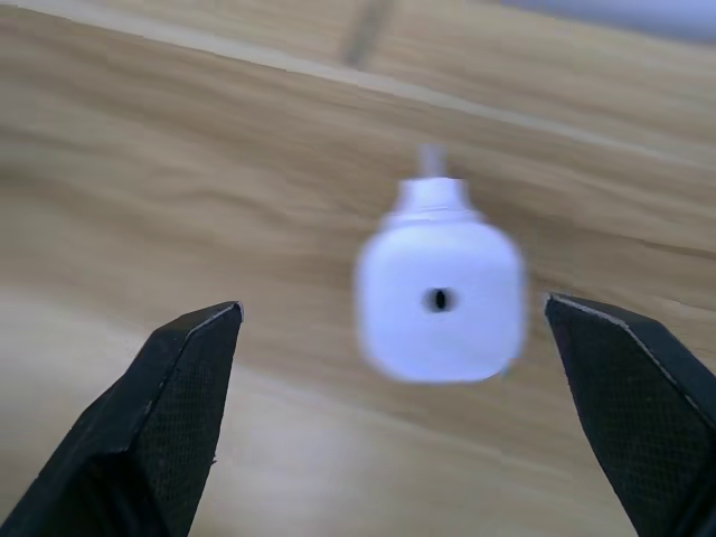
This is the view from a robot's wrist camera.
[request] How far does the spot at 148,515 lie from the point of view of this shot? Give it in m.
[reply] 0.061 m
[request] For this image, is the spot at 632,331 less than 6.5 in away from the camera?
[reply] Yes
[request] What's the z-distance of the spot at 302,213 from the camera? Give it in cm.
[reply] 19.6 cm
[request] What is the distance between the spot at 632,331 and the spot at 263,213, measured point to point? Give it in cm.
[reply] 15.6 cm
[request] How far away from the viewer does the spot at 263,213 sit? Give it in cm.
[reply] 19.8 cm
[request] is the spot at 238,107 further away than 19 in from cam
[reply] No
